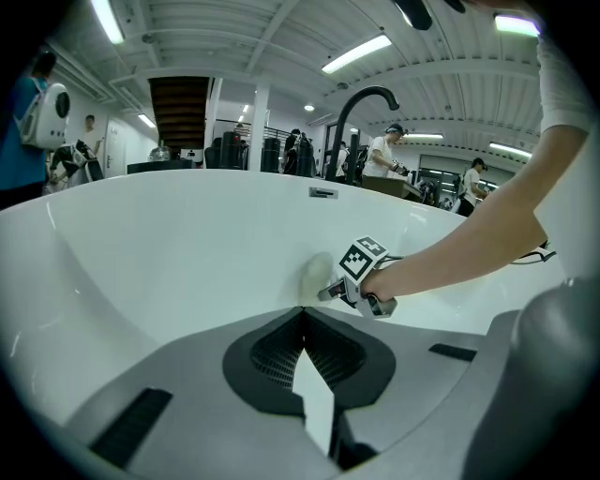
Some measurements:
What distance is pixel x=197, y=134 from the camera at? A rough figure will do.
About 2721 mm
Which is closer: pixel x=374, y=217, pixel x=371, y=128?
Pixel x=374, y=217
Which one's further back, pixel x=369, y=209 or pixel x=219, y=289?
Pixel x=369, y=209
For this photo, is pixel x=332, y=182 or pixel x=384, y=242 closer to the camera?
Pixel x=332, y=182
